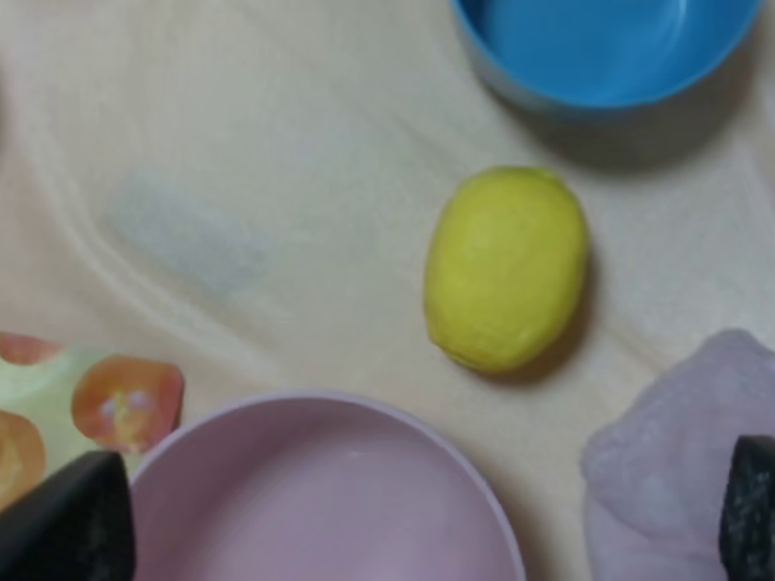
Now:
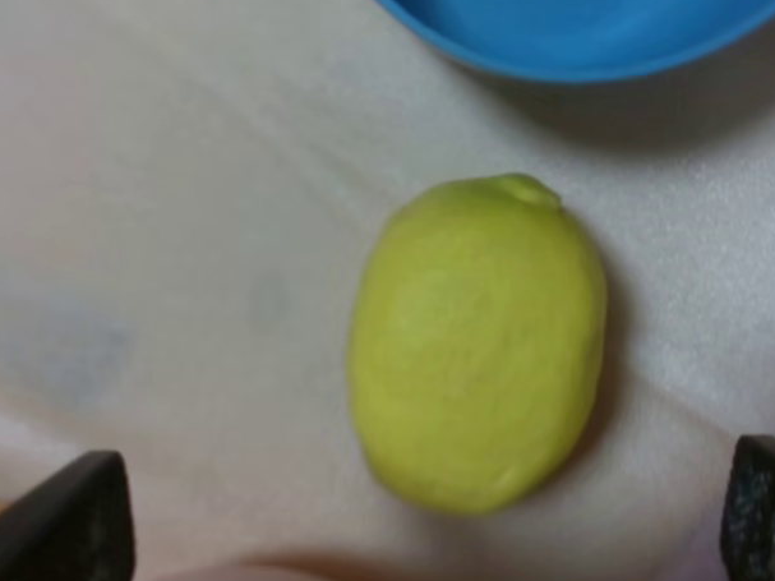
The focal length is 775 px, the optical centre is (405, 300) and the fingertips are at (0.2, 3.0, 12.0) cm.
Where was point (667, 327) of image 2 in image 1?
[621, 282]
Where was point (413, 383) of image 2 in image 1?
[475, 269]
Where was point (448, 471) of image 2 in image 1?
[489, 327]
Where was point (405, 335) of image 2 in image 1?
[473, 241]
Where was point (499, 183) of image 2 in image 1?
[532, 168]
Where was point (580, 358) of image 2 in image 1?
[573, 264]
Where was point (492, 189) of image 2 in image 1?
[527, 170]
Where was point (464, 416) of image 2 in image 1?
[503, 291]
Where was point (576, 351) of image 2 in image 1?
[572, 260]
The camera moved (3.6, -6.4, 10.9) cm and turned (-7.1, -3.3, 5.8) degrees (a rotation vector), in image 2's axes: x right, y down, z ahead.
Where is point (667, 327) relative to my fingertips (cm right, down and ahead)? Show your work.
Same point in image 1: (621, 282)
Lens distortion: small
With the camera's turn undone = (621, 282) rotated by (7.1, 3.3, -5.8) degrees = (665, 159)
Disparity in y = 159 - 327 = -168 px
Pixels from centre = 159 - 300 = -141 px
Depth = (focal length · move down - pixels from centre · move ahead) / disparity = (775 · (-6.4) - (-141) · 10.9) / (-168) = (-4960 - (-1536.9)) / (-168) = -3423.1 / (-168) = 20.4 cm
Right of the camera = (x - centre x) · depth / focal length = (667 - 405) · 20.4 / 775 = 6.9 cm
Down from the camera = (y - centre y) · depth / focal length = (327 - 300) · 20.4 / 775 = 0.7 cm
Offset = (right, down, depth) - fingertips = (6.9, 0.7, 20.4) - (0.2, 3.0, 12.0) = (6.7, -2.3, 8.4) cm
Between the fingers? no
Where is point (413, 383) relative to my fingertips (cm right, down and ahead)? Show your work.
Same point in image 1: (475, 269)
Lens distortion: small
With the camera's turn undone = (475, 269) rotated by (7.1, 3.3, -5.8) degrees = (513, 162)
Disparity in y = 162 - 383 = -221 px
Pixels from centre = 162 - 300 = -138 px
Depth = (focal length · move down - pixels from centre · move ahead) / disparity = (775 · (-6.4) - (-138) · 10.9) / (-221) = (-4960 - (-1504.2)) / (-221) = -3455.8 / (-221) = 15.6 cm
Right of the camera = (x - centre x) · depth / focal length = (413 - 405) · 15.6 / 775 = 0.2 cm
Down from the camera = (y - centre y) · depth / focal length = (383 - 300) · 15.6 / 775 = 1.7 cm
Offset = (right, down, depth) - fingertips = (0.2, 1.7, 15.6) - (0.2, 3.0, 12.0) = (0.0, -1.3, 3.6) cm
Between the fingers? no
